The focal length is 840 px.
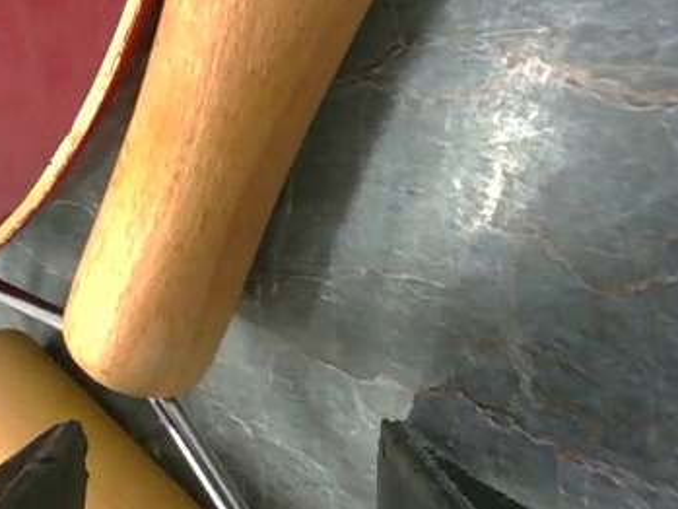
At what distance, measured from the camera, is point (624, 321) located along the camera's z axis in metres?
0.127

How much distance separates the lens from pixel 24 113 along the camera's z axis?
0.603 feet

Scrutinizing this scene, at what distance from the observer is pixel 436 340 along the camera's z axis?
0.475 ft

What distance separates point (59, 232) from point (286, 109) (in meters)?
0.092

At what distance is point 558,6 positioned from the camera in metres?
0.122

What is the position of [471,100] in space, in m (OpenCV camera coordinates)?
(0.019, -0.023, 0.131)

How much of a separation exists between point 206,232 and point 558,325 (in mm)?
56

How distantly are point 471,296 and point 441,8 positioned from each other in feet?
0.145

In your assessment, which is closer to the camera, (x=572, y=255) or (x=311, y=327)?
(x=572, y=255)

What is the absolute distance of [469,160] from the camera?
5.27 inches

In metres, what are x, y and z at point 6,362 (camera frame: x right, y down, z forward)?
(-0.074, 0.024, 0.179)

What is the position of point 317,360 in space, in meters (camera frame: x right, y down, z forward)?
(-0.004, 0.020, 0.160)

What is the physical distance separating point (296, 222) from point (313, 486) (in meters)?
0.055

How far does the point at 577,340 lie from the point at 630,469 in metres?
0.021

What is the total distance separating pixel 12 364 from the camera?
17.8cm

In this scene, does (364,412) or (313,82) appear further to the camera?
(364,412)

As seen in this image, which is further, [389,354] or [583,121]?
[389,354]

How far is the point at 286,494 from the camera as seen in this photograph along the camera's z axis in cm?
17.3

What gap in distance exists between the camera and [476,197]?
0.440 feet

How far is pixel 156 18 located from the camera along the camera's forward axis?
0.432 ft

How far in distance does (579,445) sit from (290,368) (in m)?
0.056
